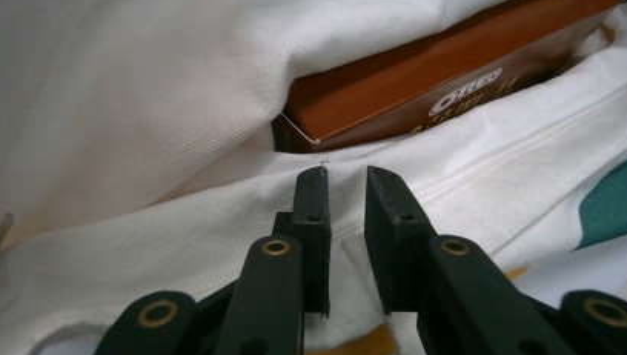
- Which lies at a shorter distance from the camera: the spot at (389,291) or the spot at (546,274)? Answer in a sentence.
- The closer one is the spot at (389,291).
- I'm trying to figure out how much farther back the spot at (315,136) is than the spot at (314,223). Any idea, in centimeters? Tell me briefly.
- By about 2.9 centimeters.
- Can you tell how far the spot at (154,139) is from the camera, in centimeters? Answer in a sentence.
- I'd estimate 10.9 centimeters.
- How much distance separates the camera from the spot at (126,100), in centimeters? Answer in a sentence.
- I'd estimate 12.2 centimeters.
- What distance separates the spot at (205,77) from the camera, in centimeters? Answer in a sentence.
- It's about 11.9 centimeters away.
